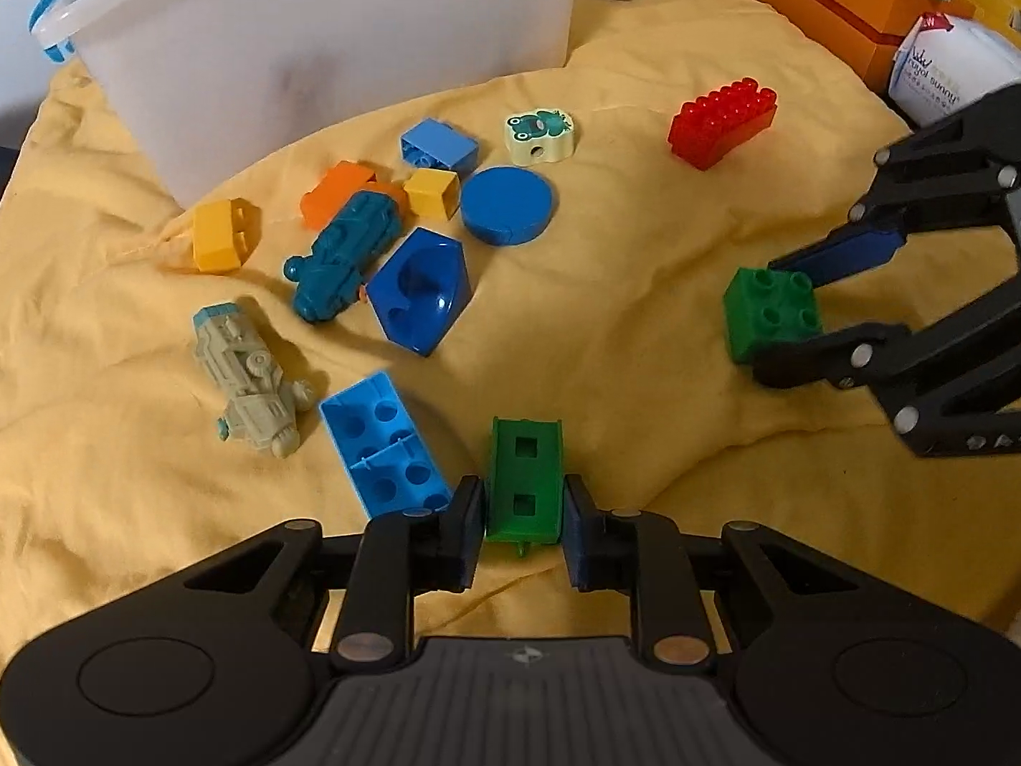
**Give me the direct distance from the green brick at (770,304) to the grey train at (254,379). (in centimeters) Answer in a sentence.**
Taking depth into account, the green brick at (770,304) and the grey train at (254,379) are 17.6 centimeters apart.

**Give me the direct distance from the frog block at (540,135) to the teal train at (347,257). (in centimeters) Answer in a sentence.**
Taking depth into account, the frog block at (540,135) and the teal train at (347,257) are 10.0 centimeters apart.

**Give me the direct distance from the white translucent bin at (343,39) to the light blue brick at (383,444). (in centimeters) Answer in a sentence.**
Taking depth into account, the white translucent bin at (343,39) and the light blue brick at (383,444) are 17.6 centimeters apart.

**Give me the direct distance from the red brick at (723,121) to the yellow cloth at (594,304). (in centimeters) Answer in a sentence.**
Taking depth into account, the red brick at (723,121) and the yellow cloth at (594,304) are 11.6 centimeters apart.

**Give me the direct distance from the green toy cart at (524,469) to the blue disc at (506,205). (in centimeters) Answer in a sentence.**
Taking depth into account, the green toy cart at (524,469) and the blue disc at (506,205) are 11.5 centimeters apart.

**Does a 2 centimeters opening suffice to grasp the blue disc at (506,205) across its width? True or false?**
false

